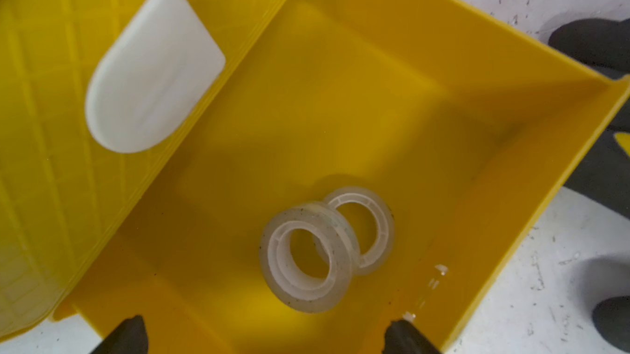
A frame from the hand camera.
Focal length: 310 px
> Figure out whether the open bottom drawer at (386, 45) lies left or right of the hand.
Pretty sure it's right.
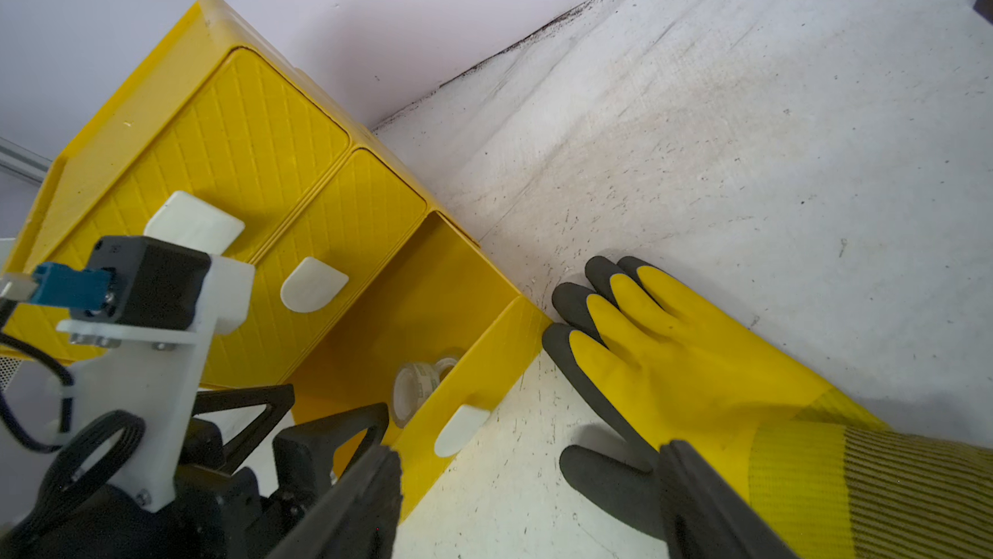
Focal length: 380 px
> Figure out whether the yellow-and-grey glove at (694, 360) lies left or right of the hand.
Pretty sure it's right.
